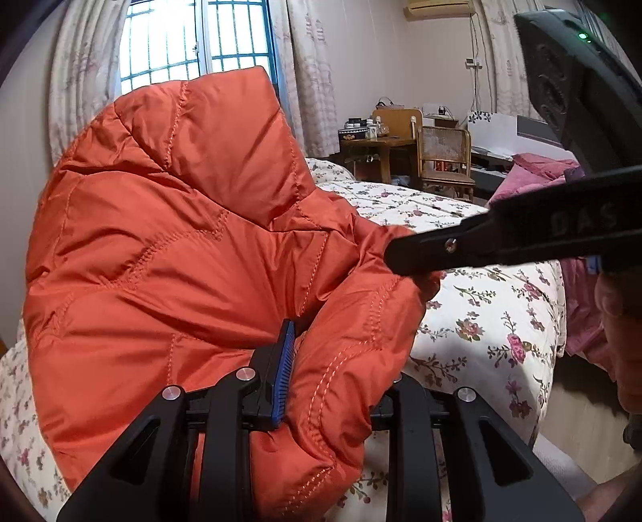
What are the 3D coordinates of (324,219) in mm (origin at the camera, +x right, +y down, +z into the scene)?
(2, -24, 121)

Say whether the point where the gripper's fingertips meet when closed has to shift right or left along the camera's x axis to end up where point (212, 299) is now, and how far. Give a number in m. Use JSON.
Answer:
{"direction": "left", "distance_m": 0.048}

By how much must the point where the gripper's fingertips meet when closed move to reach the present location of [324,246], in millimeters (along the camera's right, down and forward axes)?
(2, -45, -17)

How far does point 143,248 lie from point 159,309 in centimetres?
3.1

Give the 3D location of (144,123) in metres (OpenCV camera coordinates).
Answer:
(-0.106, -0.087, 0.101)

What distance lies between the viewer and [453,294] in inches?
8.73

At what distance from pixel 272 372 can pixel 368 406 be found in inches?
1.30

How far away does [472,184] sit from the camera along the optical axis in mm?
1281

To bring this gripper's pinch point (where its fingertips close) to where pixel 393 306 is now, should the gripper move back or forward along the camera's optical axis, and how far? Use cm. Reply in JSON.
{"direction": "back", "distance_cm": 3.7}

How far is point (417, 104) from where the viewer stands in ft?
7.17

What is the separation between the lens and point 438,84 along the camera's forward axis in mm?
1962

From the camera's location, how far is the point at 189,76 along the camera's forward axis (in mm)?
1054

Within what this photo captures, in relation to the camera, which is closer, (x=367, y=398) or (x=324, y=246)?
(x=367, y=398)

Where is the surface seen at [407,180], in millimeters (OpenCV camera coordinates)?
(632, -643, 1667)

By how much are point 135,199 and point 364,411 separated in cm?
13.7

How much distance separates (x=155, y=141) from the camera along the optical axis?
0.10 meters

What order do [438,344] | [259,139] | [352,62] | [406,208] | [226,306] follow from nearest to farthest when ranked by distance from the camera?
[226,306]
[259,139]
[438,344]
[406,208]
[352,62]

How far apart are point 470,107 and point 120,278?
305.4 centimetres

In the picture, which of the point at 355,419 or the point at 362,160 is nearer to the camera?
the point at 355,419

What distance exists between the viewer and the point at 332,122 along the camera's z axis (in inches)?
55.03

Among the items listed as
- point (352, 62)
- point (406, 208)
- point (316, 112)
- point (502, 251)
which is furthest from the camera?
point (352, 62)

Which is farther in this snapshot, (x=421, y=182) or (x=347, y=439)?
(x=421, y=182)

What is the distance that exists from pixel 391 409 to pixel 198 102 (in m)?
0.18

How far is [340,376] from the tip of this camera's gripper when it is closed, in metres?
0.06

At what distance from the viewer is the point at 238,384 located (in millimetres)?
68

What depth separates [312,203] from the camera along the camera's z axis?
0.13 metres

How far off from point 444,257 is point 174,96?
0.18 m
